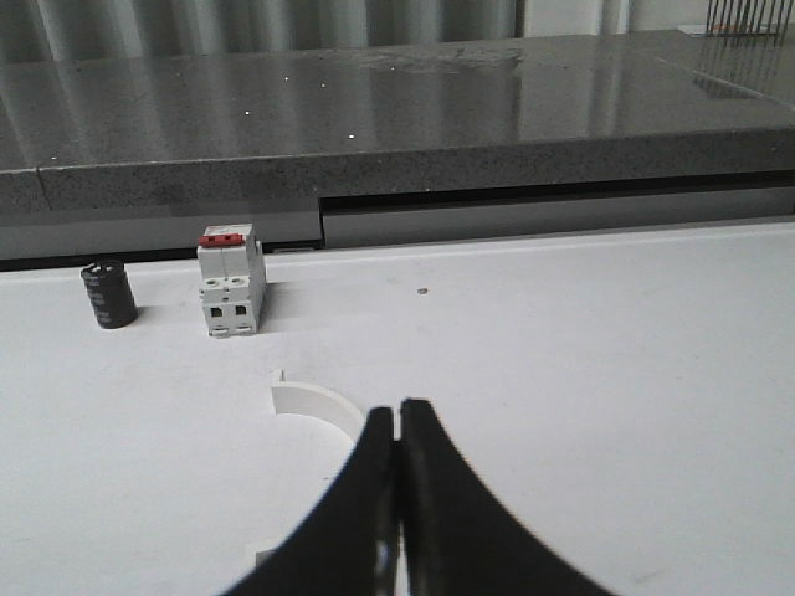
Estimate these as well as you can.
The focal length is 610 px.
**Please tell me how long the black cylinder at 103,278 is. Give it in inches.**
My estimate is 2.1 inches.

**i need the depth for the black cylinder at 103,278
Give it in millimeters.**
Looks like 460 millimeters.

